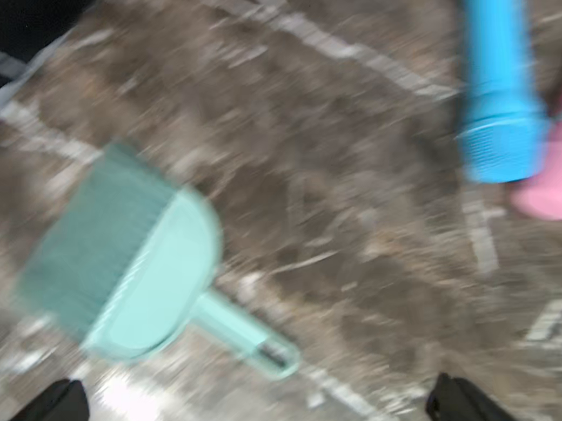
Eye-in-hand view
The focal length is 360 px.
To have my jaws aim straight at the blue toy microphone at [503, 121], which way in my camera view: up or down? Tell me briefly. Answer: Up from the camera's view.
In a straight line, how far is the pink microphone at [561, 191] from the fingertips? Tell me briefly. Answer: 25.9 cm in a straight line.
Sideways distance, fingertips to the blue toy microphone at [503, 121]? Answer in a sentence. Answer: My estimate is 16.7 cm right.
How far must the jaws travel forward to reach the level of the blue toy microphone at [503, 121]? Tell me briefly. Answer: About 17.8 cm along the axis.
